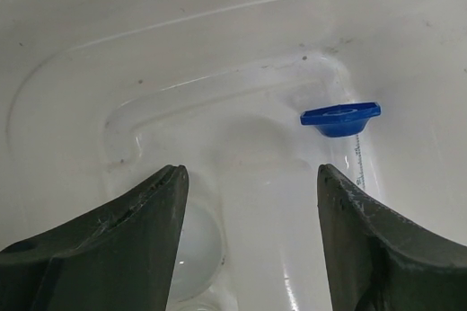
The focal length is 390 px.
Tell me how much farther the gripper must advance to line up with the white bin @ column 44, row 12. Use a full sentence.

Measured along the approach axis, the fingertips are short of the white bin @ column 44, row 12 by 1.9 centimeters.

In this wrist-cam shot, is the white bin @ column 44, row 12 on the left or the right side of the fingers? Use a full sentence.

Aligning the TCP with the white bin @ column 44, row 12 requires a shift to the left.

